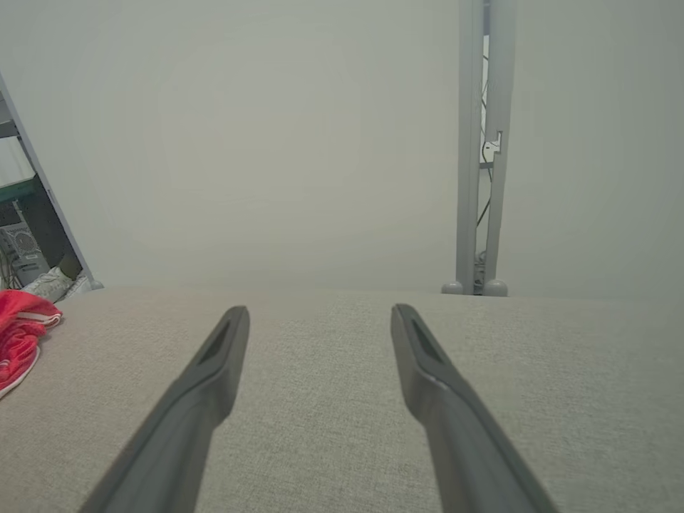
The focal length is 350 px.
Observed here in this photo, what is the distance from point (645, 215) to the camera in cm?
56.4

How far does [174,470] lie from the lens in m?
0.055

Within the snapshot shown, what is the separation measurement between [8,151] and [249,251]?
1.975m

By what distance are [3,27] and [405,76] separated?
2.786 ft

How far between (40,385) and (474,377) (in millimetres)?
399

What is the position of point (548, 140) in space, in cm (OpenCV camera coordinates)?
(31.3, -17.6, 56.8)

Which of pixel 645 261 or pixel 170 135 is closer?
pixel 645 261

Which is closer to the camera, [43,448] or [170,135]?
[43,448]

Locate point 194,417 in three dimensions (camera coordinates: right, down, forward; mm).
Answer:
(-29, 32, 66)

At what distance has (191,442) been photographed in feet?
0.203

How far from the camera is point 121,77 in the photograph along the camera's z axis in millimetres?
685

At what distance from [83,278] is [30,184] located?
39.5cm

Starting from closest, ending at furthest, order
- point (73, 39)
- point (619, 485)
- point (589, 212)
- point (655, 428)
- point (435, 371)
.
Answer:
point (435, 371) < point (619, 485) < point (655, 428) < point (589, 212) < point (73, 39)

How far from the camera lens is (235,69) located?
0.636m

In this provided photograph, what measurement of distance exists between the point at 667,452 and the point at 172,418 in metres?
0.266

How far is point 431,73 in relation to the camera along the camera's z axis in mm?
572

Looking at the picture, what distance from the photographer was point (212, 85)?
2.148 feet

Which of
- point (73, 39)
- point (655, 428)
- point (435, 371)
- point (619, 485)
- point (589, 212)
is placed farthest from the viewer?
point (73, 39)

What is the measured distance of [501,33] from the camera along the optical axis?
1.760ft

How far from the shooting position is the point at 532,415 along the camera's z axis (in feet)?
0.745

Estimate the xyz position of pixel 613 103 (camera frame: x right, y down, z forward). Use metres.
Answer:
(0.381, -0.214, 0.526)

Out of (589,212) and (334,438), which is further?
(589,212)

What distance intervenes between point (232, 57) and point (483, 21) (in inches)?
16.04
